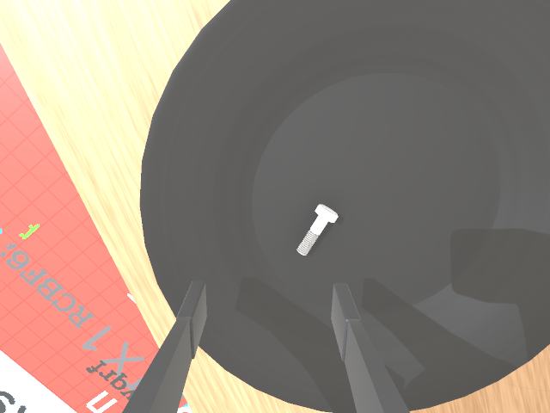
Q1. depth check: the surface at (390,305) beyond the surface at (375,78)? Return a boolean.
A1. True

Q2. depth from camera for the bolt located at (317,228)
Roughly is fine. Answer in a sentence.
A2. Along the camera's viewing axis, the bolt located at (317,228) is 6 inches out.

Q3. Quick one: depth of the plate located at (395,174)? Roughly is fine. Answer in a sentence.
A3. In this image, the depth of the plate located at (395,174) is roughly 6 inches.

